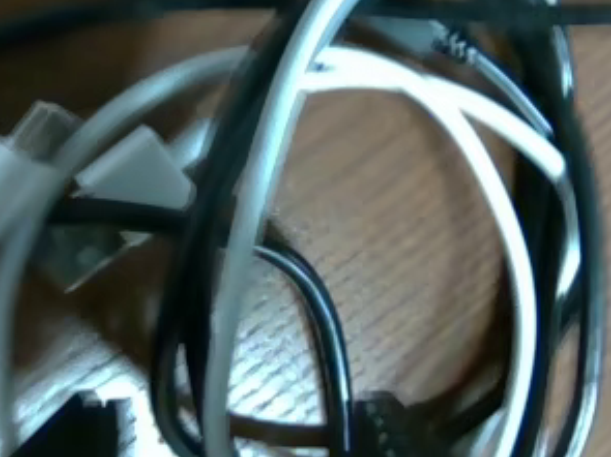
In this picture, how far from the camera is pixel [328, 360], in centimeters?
Maybe 12.9 cm.
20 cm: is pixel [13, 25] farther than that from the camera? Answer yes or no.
No
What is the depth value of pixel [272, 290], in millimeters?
Estimated at 122 mm.
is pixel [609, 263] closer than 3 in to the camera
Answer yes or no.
No
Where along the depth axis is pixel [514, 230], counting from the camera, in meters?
0.142 m or so.
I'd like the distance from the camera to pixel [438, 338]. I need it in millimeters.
It's roughly 142 mm from the lens.
